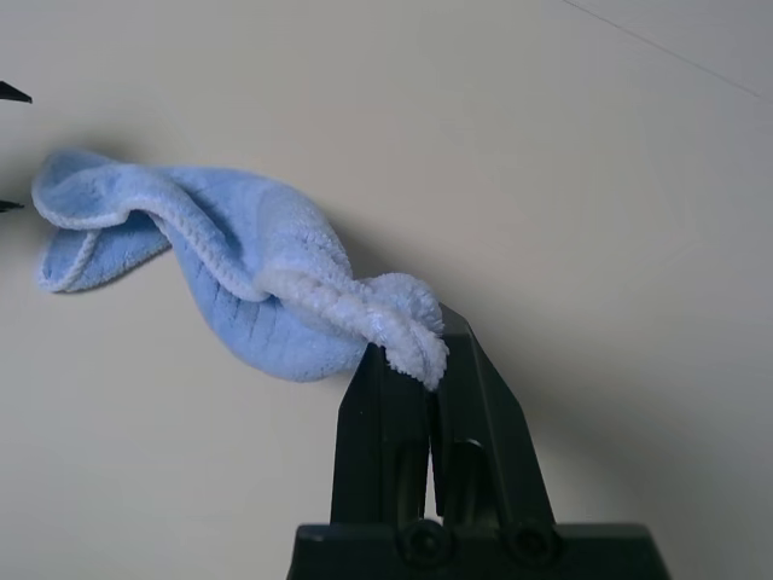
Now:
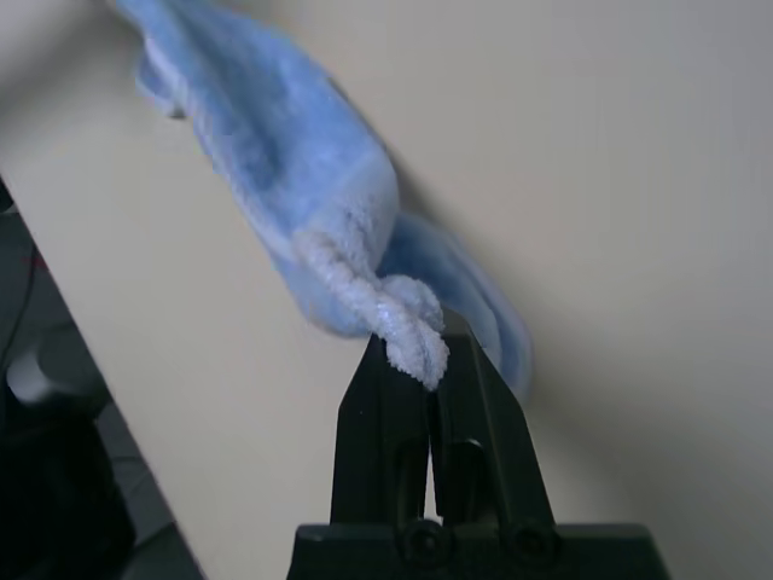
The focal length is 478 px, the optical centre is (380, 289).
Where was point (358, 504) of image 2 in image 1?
on the gripper
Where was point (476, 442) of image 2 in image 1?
on the gripper
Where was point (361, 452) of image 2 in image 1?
on the gripper
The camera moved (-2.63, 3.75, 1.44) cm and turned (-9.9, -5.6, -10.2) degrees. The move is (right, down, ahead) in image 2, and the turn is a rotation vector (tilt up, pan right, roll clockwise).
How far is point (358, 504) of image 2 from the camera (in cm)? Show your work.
Match in image 1: it moves with the camera, so can't triangulate
Estimated depth ~ 7.3 cm
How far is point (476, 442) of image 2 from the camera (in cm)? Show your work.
Match in image 1: it moves with the camera, so can't triangulate
Estimated depth ~ 8.2 cm
